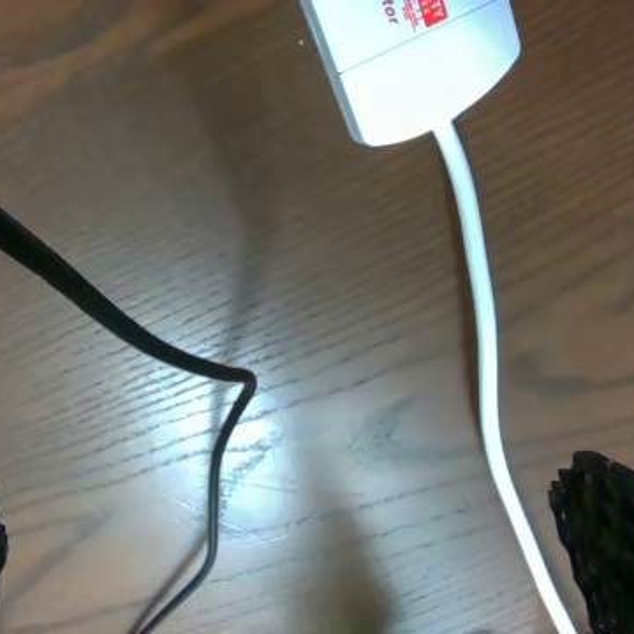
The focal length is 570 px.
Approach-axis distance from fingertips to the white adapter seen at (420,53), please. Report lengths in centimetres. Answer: Approx. 13.9 cm.
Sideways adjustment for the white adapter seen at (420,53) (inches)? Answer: Something like 2.1 in right.
